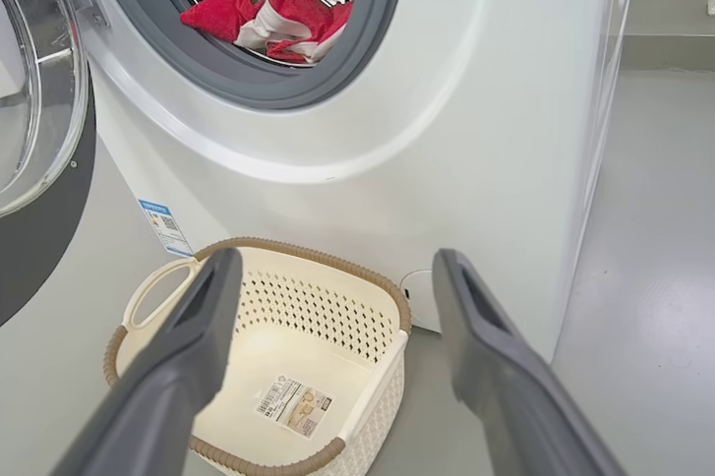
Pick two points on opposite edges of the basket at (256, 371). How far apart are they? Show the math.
Actual size ≈ 24.0 cm
Endpoints: (212, 465), (314, 250)
Apparent size = √((314 − 212)² + (465 − 250)²) = 238 px
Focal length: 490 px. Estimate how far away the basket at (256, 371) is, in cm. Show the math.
Depth = focal length × actual size ÷ apparent size = 490 × 24.0 ÷ 238 = 49.4 cm
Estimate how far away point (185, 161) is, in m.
0.605
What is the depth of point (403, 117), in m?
0.420
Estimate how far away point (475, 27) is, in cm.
33.4
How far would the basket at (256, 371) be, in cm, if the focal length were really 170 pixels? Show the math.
Depth = focal length × actual size ÷ apparent size = 170 × 24.0 ÷ 238 = 17.1 cm
